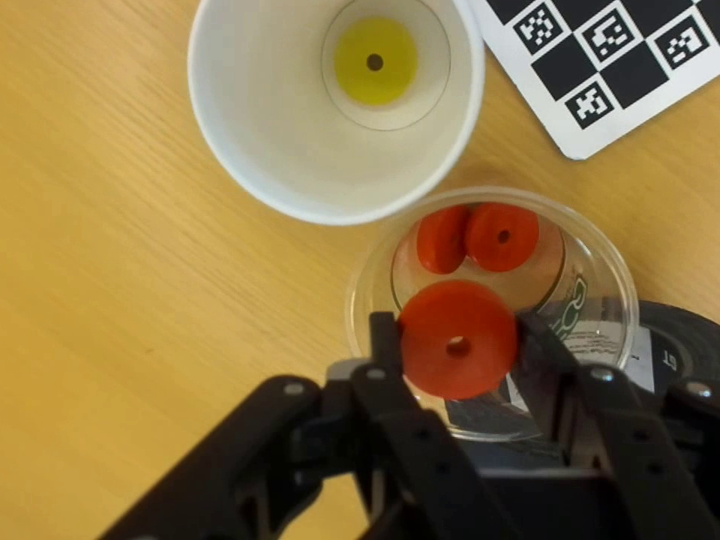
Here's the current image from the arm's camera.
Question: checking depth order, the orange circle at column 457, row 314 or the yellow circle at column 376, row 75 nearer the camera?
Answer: the orange circle

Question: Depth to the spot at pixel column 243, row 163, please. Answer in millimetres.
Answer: approximately 184mm

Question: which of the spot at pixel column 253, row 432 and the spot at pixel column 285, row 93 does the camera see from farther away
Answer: the spot at pixel column 285, row 93

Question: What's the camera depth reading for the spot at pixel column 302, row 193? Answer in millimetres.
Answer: approximately 192mm

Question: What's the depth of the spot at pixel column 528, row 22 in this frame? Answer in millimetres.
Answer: approximately 234mm

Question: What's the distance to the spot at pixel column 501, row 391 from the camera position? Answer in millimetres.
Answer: approximately 225mm

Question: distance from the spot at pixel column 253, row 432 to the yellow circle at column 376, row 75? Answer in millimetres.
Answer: approximately 192mm

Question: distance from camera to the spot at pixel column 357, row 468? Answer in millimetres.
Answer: approximately 121mm

